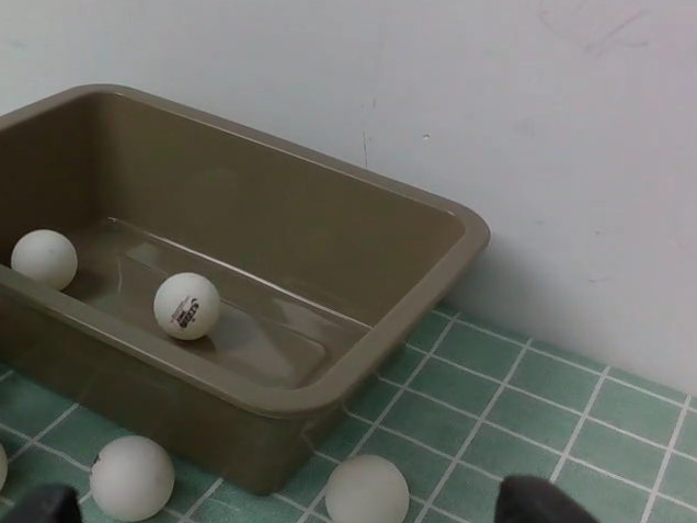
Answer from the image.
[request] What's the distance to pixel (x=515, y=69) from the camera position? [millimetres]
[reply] 603 millimetres from the camera.
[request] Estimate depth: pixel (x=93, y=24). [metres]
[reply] Roughly 0.723 metres.
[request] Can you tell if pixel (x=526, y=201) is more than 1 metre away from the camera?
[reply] No.
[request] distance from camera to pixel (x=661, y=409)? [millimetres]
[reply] Roughly 630 millimetres.
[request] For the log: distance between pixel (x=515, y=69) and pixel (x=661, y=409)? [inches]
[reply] About 8.9 inches.
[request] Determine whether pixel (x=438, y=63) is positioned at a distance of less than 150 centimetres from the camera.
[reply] Yes.
